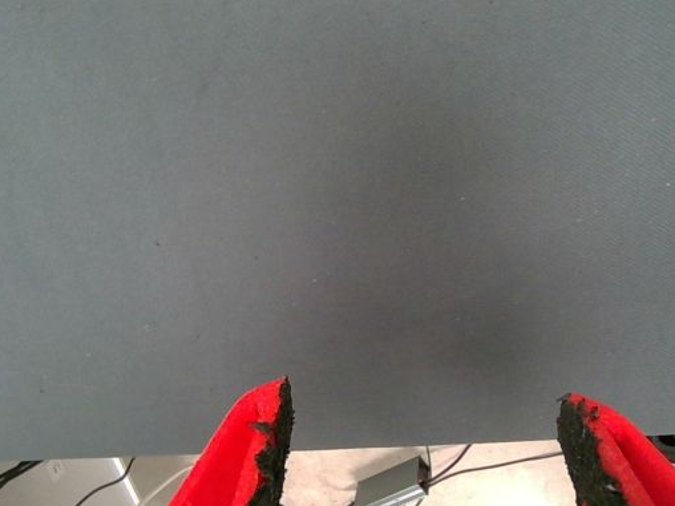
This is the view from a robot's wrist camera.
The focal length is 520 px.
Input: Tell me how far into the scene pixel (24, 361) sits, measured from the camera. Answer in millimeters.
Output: About 243 millimeters.
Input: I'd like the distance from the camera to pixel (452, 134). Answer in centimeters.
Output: It's 17.4 centimeters away.
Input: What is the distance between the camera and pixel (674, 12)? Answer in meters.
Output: 0.149 meters, roughly.
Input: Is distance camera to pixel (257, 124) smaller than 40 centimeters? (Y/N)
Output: Y
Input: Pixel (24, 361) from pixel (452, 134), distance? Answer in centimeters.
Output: I get 21.3 centimeters.
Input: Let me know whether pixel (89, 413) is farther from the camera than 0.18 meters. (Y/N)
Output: Y
